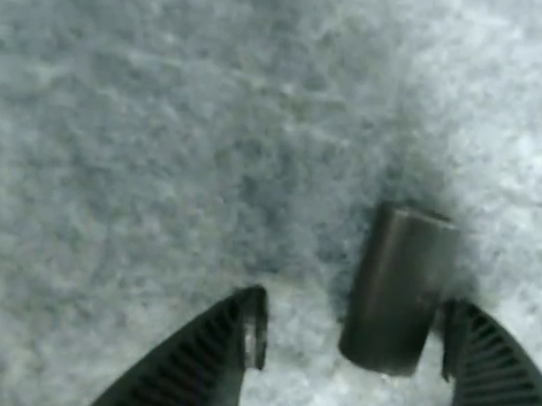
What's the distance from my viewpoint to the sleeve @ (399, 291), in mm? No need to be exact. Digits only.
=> 99
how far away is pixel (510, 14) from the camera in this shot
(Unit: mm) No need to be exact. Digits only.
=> 96
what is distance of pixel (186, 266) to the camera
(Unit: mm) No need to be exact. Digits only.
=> 109
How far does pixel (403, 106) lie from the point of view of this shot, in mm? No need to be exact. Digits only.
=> 101
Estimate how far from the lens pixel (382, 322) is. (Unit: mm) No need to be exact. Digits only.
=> 101
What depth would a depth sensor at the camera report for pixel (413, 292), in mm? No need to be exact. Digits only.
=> 99
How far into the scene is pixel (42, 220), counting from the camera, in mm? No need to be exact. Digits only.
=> 110
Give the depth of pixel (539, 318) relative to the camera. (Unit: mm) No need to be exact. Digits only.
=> 105
